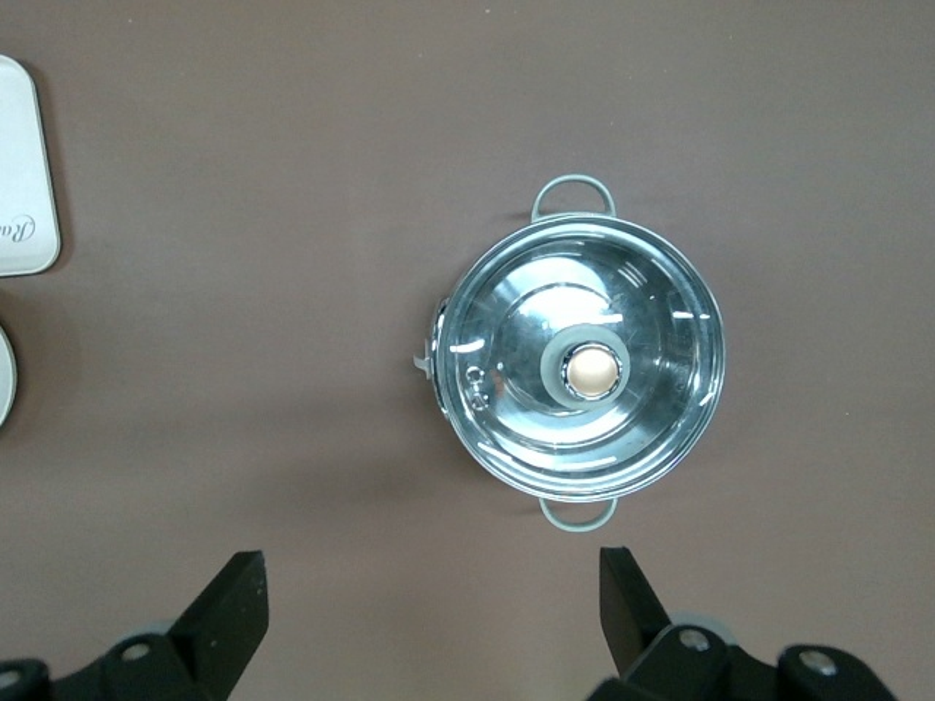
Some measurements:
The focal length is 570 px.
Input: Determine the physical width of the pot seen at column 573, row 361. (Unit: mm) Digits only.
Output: 245
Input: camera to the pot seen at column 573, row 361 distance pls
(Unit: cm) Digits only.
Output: 43.3
